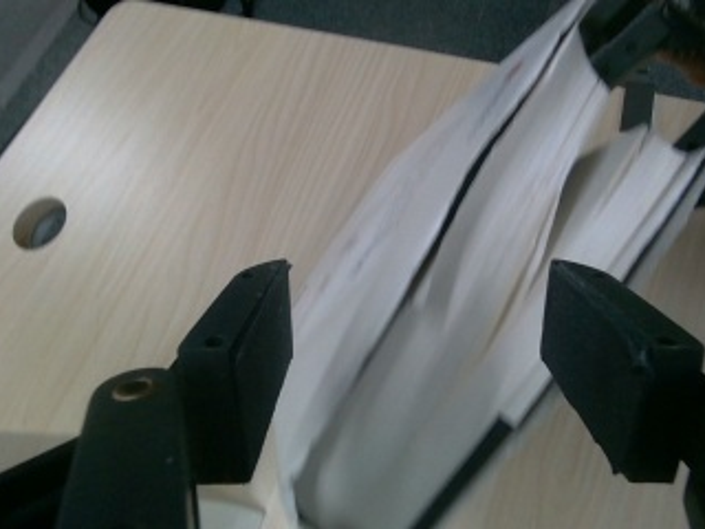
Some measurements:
Of the point at [492, 166] and the point at [181, 73], the shallower in depth is the point at [492, 166].
The point at [243, 395] lies at roughly 3.0 in from the camera.
Of the pair the point at [294, 91] and the point at [699, 126], the one farther out is the point at [294, 91].
Along the camera's viewing axis, the point at [463, 78] is 15.2 in out.
The camera is separated from the point at [521, 124] by 6.8 in.
The distance of the point at [492, 166] from the point at [699, 126] is about 2.8 in.
